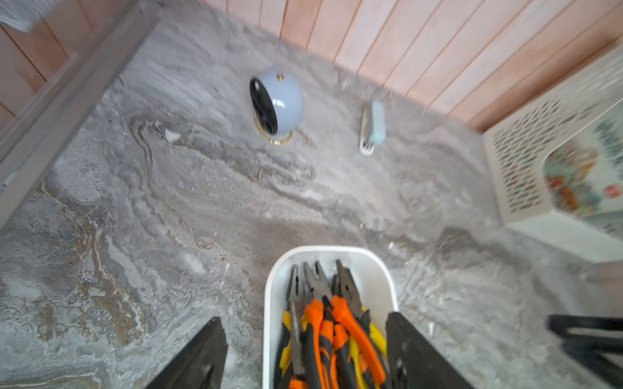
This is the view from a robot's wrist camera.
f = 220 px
How deep is the white storage box at column 371, row 273 relative to the fingertips, in the gripper's pointing direction?
Roughly 0.16 meters ahead of the tips.
What's the horizontal offset of the white storage box at column 371, row 273 from the tool tip in this view?
Something like 0.09 meters right.
